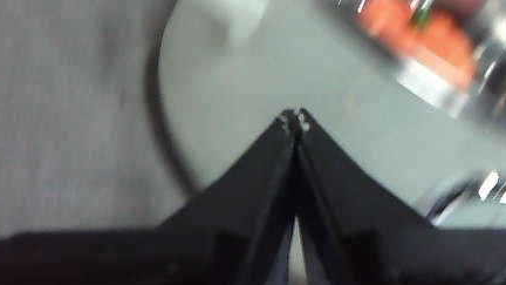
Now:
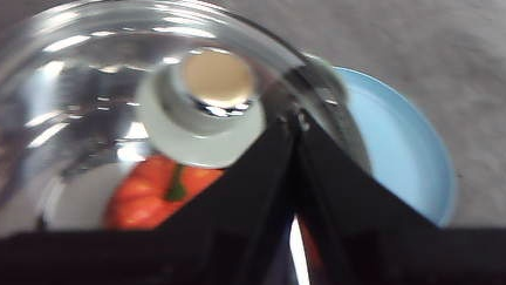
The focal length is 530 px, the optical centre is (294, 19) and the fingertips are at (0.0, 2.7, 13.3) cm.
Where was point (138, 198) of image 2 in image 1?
[386, 8]
